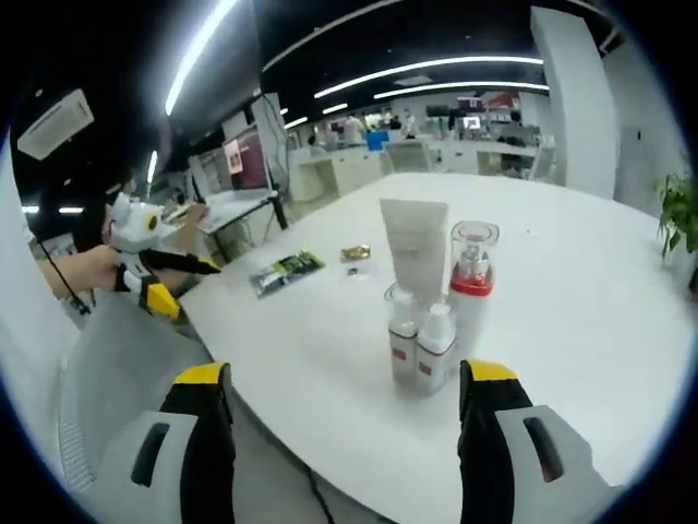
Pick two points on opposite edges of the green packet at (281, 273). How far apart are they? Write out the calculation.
Physical size ≈ 16.0 cm
Endpoints: (253, 288), (314, 256)
Apparent size = √((314 − 253)² + (288 − 256)²) = 69 px
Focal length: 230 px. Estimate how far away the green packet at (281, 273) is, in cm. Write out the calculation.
Depth = focal length × physical size ÷ apparent size = 230 × 16.0 ÷ 69 = 53.3 cm
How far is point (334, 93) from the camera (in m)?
4.331
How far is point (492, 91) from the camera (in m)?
3.001
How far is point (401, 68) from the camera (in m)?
3.432
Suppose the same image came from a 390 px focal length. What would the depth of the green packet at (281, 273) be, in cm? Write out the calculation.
Depth = focal length × physical size ÷ apparent size = 390 × 16.0 ÷ 69 = 90.4 cm
